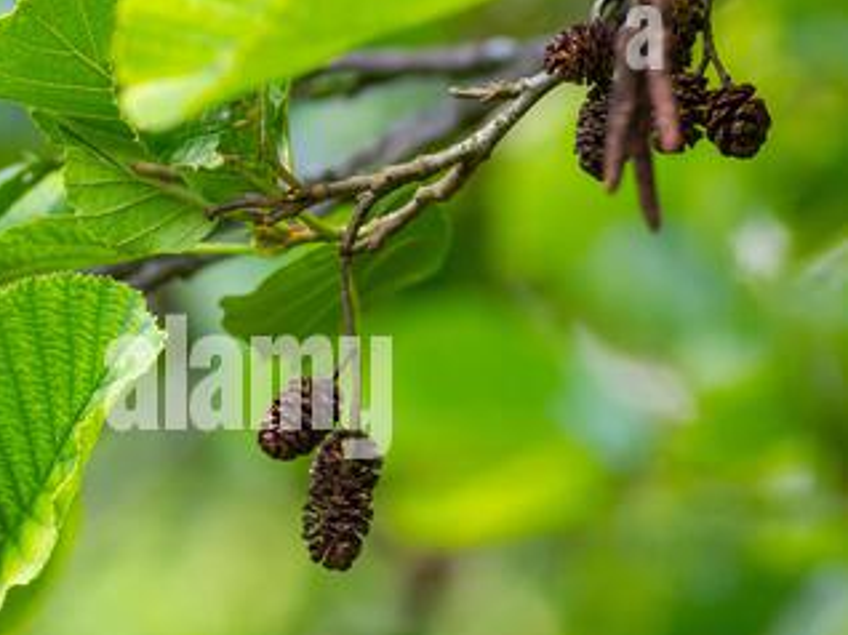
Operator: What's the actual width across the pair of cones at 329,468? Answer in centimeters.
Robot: 1.6 cm.
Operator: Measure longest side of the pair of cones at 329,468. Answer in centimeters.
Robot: 2.8 cm.
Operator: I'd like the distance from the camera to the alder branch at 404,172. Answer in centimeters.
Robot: 44.8 cm.
